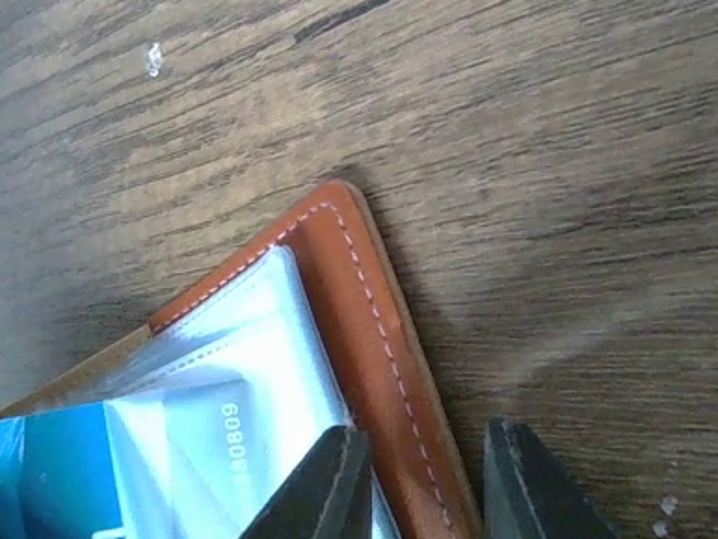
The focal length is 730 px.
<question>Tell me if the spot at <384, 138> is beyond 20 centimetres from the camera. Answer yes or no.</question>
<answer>no</answer>
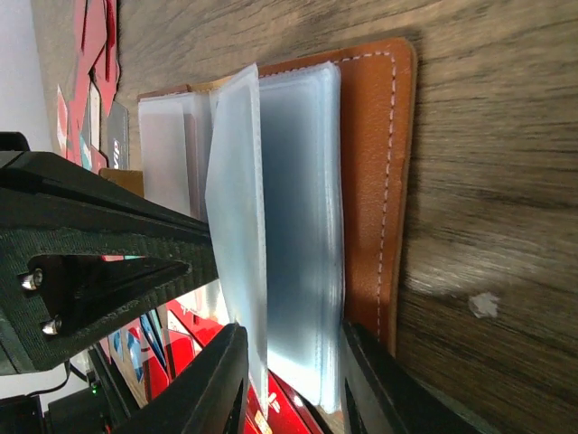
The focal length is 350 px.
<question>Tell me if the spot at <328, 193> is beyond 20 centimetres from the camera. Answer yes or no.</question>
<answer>no</answer>
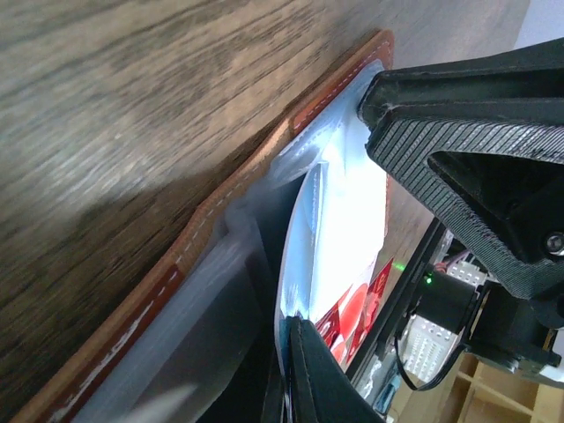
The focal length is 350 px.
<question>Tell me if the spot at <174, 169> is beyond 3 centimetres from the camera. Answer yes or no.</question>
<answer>yes</answer>
